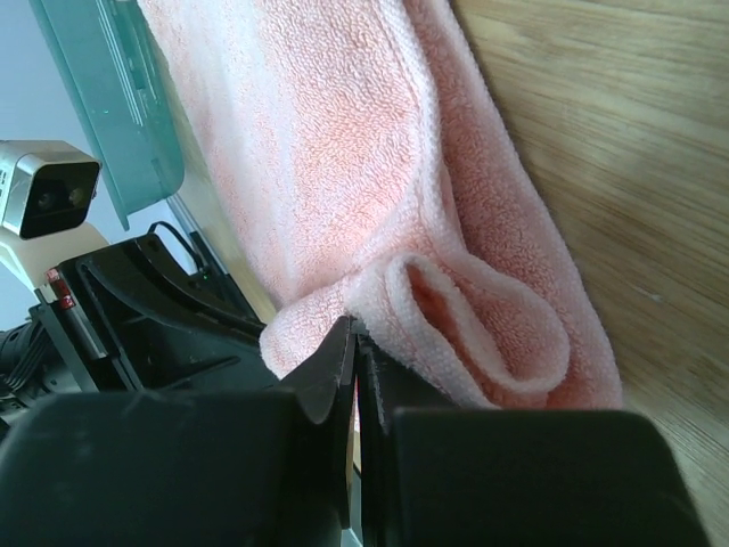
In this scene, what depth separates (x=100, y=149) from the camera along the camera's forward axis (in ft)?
1.316

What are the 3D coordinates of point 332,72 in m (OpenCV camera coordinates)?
(-0.010, -0.058, 0.129)

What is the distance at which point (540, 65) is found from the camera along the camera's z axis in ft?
0.286

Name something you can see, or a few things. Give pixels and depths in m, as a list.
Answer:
- towel (330,148): 0.142 m
- tray (108,104): 0.388 m

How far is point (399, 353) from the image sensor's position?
10.7 cm

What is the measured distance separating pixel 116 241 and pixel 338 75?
2.496 ft

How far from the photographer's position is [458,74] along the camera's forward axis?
10.3 centimetres

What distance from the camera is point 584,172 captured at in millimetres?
87

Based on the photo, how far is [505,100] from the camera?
3.84 inches

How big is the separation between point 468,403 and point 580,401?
27 millimetres

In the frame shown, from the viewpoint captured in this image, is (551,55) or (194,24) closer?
(551,55)

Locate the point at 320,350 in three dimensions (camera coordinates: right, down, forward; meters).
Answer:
(-0.011, 0.019, 0.109)

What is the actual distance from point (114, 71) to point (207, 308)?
274mm

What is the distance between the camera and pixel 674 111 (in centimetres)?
7.0

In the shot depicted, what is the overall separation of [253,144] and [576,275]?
0.138 m

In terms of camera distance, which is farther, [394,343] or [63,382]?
[63,382]

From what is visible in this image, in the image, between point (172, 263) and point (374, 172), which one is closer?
point (374, 172)

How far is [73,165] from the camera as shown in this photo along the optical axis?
0.223m
